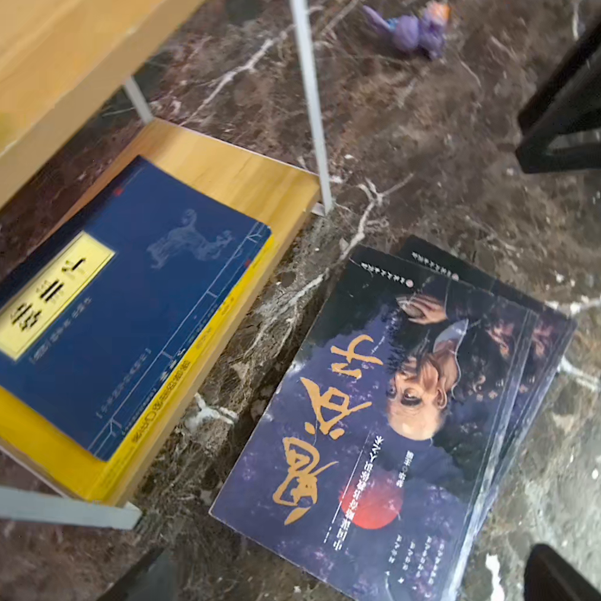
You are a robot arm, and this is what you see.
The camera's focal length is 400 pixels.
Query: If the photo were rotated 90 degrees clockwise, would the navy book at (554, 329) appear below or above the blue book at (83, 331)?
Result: Below
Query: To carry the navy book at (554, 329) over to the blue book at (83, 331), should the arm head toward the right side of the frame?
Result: No
